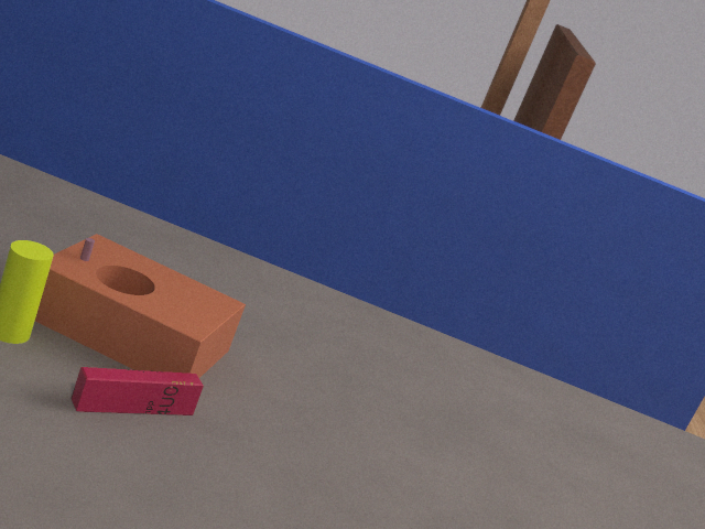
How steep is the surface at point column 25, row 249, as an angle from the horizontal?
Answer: 0°
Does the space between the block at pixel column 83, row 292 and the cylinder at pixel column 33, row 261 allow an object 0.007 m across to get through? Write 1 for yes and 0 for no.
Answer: 1
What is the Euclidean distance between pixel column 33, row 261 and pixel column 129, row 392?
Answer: 0.095 m
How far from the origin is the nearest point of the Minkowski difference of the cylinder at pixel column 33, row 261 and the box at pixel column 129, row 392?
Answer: 0.060 m
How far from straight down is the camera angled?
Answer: 70°
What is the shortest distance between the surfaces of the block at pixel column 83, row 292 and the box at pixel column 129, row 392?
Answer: 0.011 m
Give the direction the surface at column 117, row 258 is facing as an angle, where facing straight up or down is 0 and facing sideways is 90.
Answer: 0°
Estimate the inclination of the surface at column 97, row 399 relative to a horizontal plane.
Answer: 90°
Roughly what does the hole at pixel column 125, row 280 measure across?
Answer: 0.039 m
